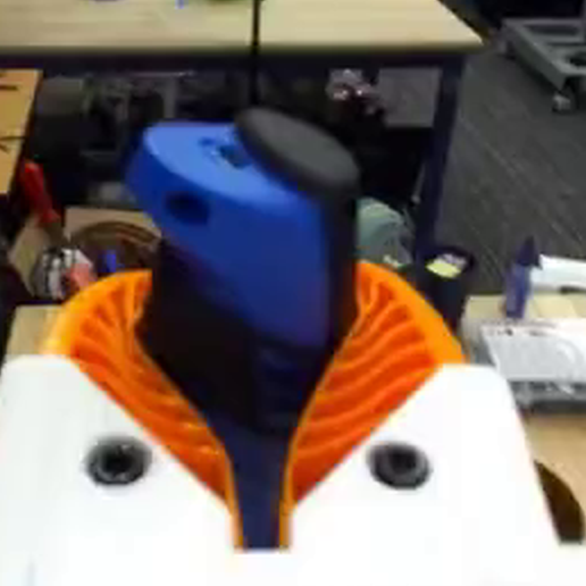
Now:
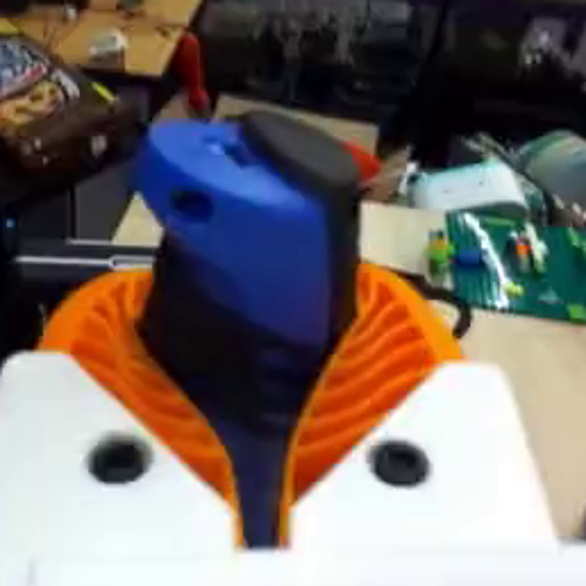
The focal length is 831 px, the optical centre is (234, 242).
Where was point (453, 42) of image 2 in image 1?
[267, 91]
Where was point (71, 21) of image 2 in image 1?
out of view
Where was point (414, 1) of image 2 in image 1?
[226, 69]
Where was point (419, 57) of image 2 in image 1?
[239, 108]
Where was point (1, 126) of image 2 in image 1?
out of view
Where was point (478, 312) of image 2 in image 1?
hidden
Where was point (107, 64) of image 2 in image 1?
out of view
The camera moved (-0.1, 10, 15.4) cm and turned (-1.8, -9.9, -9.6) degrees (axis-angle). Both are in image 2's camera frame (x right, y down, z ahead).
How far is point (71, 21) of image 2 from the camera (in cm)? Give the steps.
Same point in image 1: out of view, so can't triangulate
Depth by eye ≈ 156.3 cm
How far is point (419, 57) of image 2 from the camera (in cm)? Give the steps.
Same point in image 1: (239, 108)
Lens distortion: small
Corrected for the turn = (239, 108) rotated by (1.8, 9.9, 9.6) degrees = (409, 93)
Parallax in y = 93 − 57 = 36 px
Pixels from centre = 93 − 242 = -149 px
Depth = (focal length × move down − pixels from centre × move ahead) / parallax = (831 × 10 − (-149) × 15.4) / 36 = (8310 − (-2294.6)) / 36 = 10604.6 / 36 = 294.6 cm
